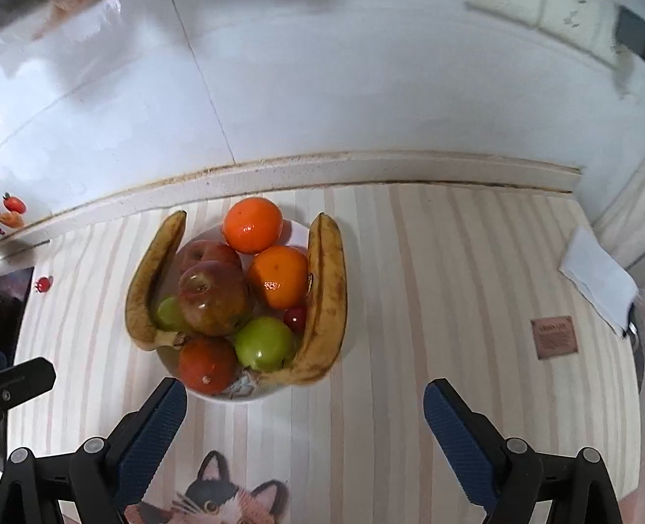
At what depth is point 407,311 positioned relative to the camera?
30.9cm

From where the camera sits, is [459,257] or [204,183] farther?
[204,183]

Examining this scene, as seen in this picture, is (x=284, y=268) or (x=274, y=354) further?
(x=284, y=268)

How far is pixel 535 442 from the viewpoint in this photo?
8.77 inches

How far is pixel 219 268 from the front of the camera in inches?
9.28

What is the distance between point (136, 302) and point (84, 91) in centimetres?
26.0

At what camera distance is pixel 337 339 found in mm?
238

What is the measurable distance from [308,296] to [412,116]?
244 mm

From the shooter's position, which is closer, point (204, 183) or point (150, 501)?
point (150, 501)

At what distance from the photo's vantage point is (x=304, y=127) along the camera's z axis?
1.112ft

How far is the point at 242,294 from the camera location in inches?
9.49

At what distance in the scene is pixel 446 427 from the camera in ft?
0.292

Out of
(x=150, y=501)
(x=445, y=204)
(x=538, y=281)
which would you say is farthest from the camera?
(x=445, y=204)

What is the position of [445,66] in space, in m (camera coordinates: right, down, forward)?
(0.133, -0.213, 0.259)

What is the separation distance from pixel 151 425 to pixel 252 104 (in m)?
0.323

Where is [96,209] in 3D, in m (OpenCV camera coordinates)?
(-0.361, -0.097, 0.391)

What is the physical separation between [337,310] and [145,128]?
0.311 metres

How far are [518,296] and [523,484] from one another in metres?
0.317

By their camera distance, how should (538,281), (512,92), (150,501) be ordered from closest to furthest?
(150,501) → (512,92) → (538,281)

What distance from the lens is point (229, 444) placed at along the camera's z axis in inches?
9.81

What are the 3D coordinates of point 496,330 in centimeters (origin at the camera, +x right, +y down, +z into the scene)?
(19.3, 6.9, 29.0)

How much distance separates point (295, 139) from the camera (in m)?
0.353

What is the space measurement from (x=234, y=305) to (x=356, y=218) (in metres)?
0.198
